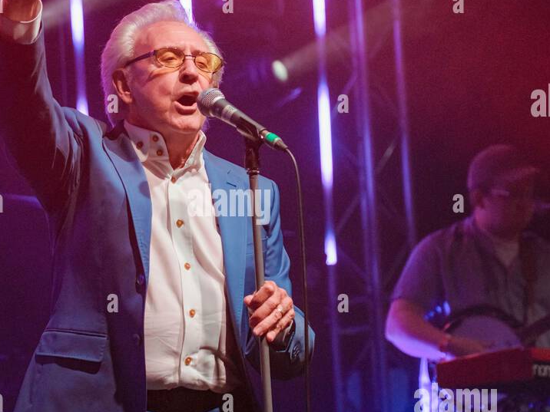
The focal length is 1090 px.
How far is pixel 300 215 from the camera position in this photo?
2.81 metres

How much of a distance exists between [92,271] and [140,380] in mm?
308

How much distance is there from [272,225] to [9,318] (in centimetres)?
177

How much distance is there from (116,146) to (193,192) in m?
0.24

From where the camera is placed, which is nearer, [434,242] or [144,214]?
[144,214]

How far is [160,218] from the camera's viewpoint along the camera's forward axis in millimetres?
2795

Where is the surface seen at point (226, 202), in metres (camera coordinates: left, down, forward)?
(0.13, -0.01, 2.88)

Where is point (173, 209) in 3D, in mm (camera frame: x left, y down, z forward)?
(262, 10, 2819)

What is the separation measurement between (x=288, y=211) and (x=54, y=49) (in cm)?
123

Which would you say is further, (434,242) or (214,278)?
(434,242)

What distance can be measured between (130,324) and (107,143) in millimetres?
525

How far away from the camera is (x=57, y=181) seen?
8.89 feet

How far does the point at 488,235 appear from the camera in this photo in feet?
14.7

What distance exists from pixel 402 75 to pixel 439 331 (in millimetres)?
1145

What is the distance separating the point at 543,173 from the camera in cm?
468

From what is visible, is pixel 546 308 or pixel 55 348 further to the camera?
pixel 546 308

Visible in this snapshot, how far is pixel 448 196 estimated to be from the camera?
480cm

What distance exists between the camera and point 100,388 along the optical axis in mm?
2558

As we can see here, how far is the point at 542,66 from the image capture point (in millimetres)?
4639

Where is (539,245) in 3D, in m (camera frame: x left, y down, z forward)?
(-1.08, 0.16, 4.50)

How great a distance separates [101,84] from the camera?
4.43m
